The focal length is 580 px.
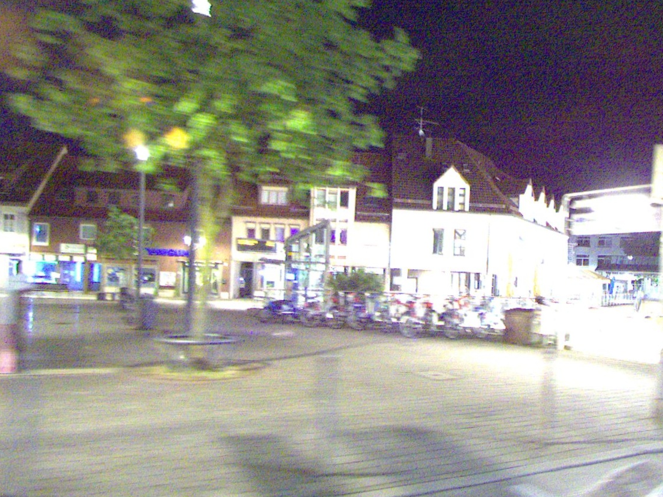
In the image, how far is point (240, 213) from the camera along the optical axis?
4609cm

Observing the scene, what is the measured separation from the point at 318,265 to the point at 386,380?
23645 mm

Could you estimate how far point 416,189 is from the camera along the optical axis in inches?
1793

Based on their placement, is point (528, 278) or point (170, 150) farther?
point (528, 278)

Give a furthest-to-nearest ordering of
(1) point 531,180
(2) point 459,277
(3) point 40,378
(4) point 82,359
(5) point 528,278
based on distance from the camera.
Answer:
(1) point 531,180
(2) point 459,277
(5) point 528,278
(4) point 82,359
(3) point 40,378

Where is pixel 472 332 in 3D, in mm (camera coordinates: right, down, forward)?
(3833, 2189, 15228)

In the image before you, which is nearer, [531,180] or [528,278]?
[528,278]

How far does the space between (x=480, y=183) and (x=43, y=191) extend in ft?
112

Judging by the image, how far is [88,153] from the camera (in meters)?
9.46

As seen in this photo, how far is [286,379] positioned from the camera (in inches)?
314

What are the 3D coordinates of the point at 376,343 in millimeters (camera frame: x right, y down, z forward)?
(1017, 2027, 12698)

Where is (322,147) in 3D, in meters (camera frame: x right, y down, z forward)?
(-0.11, -1.48, 9.09)

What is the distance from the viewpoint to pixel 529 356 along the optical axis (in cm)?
1087

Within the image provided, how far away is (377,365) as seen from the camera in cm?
941

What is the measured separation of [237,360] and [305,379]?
2.13 meters

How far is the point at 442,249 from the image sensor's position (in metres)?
44.5

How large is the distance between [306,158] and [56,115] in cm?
341

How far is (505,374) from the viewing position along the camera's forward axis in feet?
29.1

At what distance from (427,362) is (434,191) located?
1400 inches

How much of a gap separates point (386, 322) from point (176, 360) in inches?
328

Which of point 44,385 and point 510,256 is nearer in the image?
point 44,385

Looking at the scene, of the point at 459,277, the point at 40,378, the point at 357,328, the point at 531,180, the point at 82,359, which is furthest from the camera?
the point at 531,180

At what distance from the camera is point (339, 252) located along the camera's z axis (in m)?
45.1
